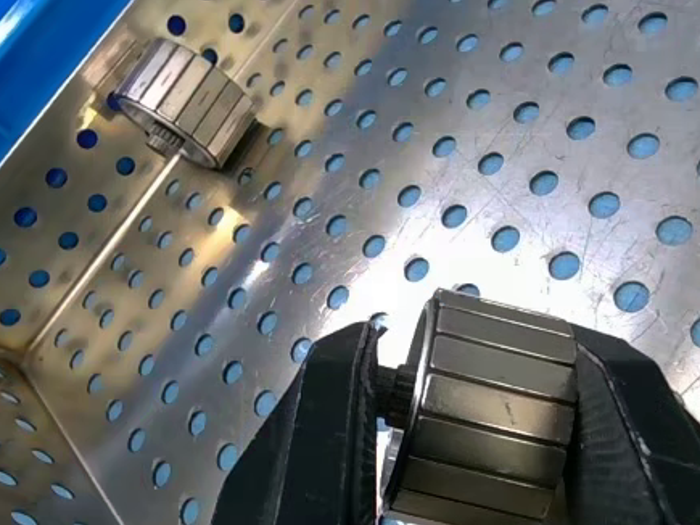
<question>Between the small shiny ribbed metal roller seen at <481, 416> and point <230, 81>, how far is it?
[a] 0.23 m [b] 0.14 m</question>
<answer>[b] 0.14 m</answer>
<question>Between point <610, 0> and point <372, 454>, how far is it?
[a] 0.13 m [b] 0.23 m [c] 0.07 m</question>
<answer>[a] 0.13 m</answer>
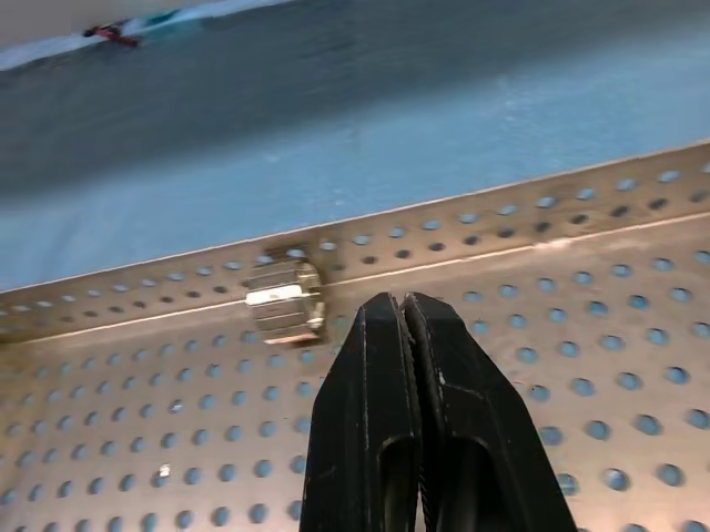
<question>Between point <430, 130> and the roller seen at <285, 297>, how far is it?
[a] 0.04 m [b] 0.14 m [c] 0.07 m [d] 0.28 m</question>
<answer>[b] 0.14 m</answer>
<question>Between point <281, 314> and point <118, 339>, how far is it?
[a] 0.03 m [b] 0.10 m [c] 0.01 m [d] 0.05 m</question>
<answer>[b] 0.10 m</answer>
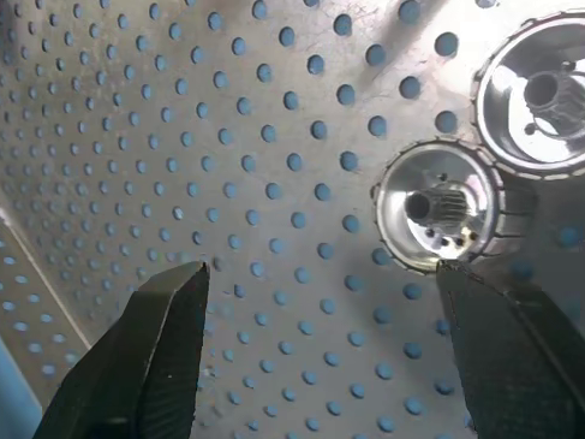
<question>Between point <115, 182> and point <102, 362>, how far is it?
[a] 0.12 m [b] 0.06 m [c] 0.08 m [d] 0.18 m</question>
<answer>[d] 0.18 m</answer>
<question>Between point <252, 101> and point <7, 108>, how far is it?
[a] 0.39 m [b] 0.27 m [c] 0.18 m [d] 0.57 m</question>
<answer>[c] 0.18 m</answer>
